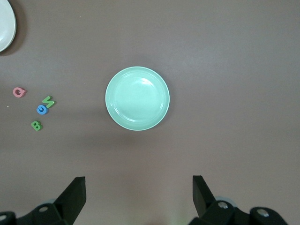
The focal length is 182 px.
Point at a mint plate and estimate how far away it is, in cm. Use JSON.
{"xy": [137, 98], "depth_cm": 58.1}
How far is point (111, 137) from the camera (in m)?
0.608
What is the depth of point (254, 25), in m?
0.535
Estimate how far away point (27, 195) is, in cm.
65.5
